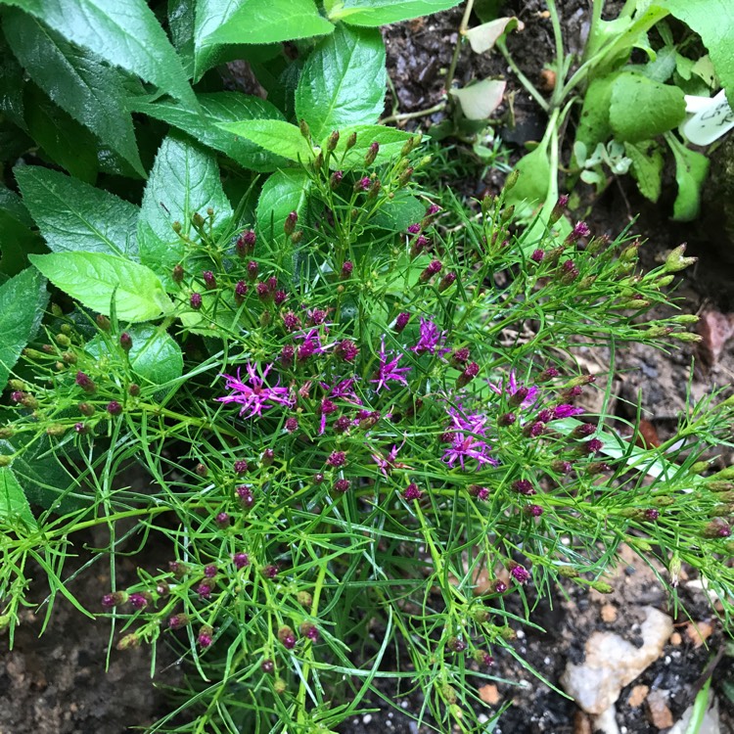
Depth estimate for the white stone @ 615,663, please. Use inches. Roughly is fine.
22
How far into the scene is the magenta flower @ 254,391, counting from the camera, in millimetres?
409
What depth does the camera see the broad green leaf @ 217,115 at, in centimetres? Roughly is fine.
44
